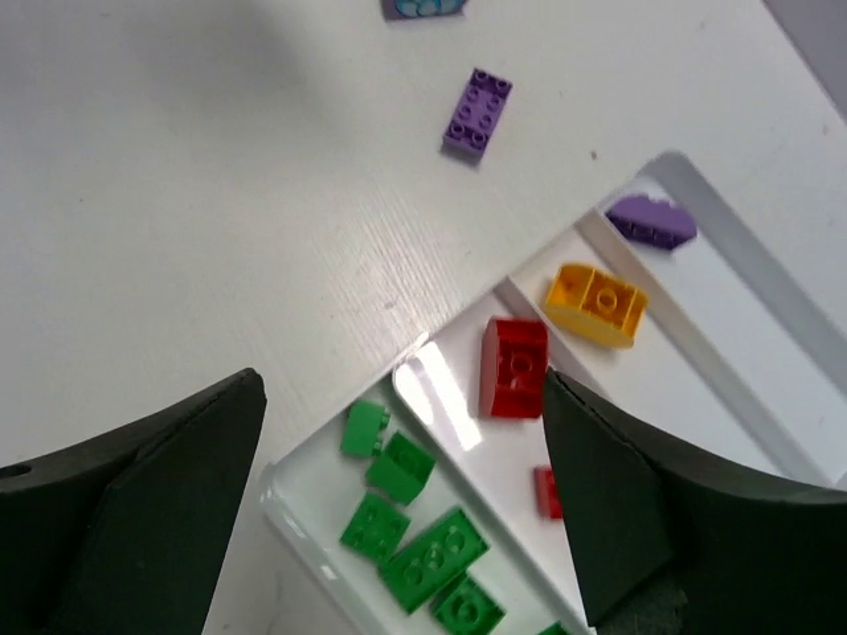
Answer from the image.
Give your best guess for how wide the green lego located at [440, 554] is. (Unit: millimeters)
32 millimeters or so.
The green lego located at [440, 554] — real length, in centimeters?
It comes to about 6.2 centimeters.
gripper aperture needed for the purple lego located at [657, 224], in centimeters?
3.2 centimeters, roughly.
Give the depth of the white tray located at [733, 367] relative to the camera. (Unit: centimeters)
37.1 centimeters.
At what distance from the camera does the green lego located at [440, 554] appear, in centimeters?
It's about 31.6 centimeters away.
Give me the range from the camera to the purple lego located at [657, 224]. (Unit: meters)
Around 0.353 meters.
